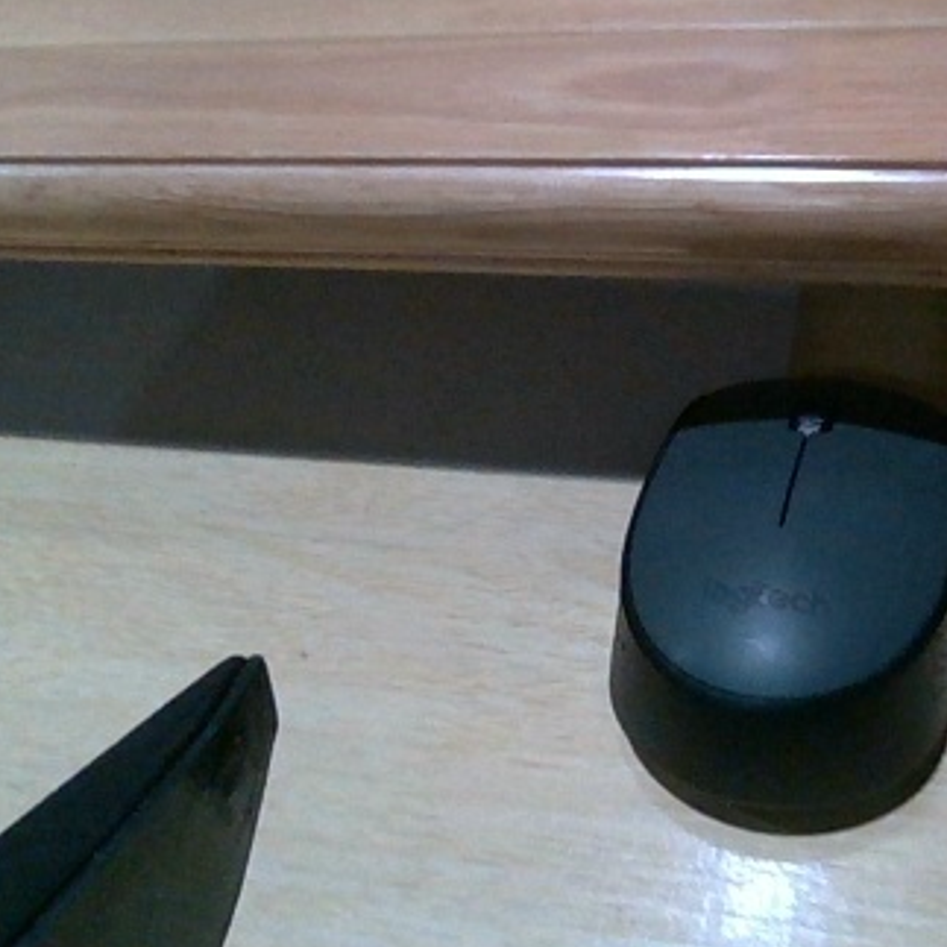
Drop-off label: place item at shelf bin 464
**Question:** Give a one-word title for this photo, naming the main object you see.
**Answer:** Mouse

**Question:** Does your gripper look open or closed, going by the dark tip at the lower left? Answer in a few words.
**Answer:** Can't tell; only one tip shows

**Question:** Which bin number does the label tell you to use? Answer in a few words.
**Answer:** Bin 464

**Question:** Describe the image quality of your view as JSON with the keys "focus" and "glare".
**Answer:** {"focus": "slightly soft", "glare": "bright reflections on the glossy surfaces"}

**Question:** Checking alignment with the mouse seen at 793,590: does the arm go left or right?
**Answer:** right

